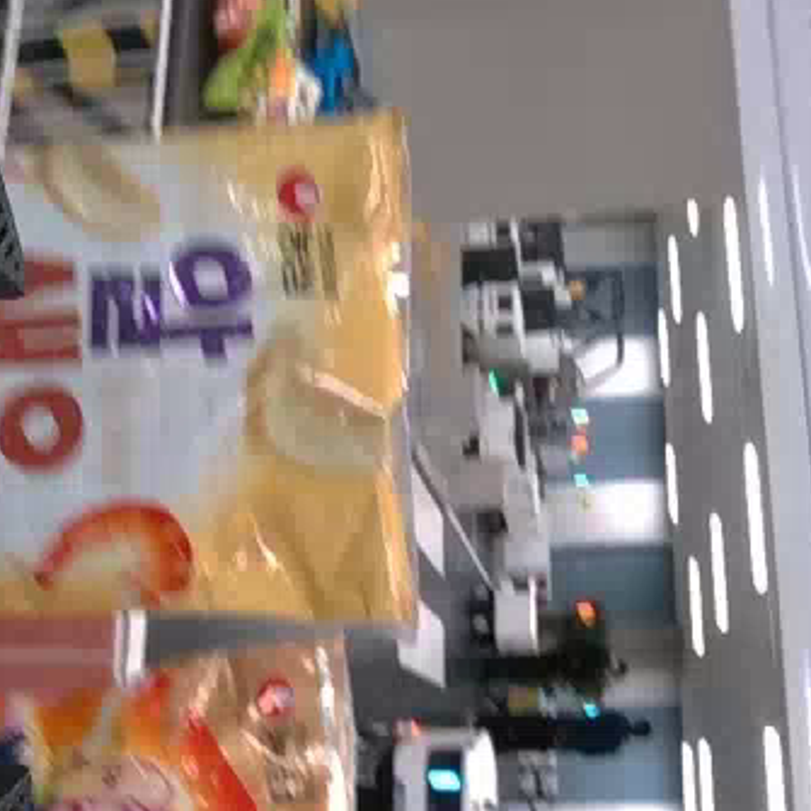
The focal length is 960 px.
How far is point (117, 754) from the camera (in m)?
0.30
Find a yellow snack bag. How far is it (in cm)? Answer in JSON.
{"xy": [168, 429], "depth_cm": 29.9}
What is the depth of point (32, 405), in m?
0.30
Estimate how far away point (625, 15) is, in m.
1.83
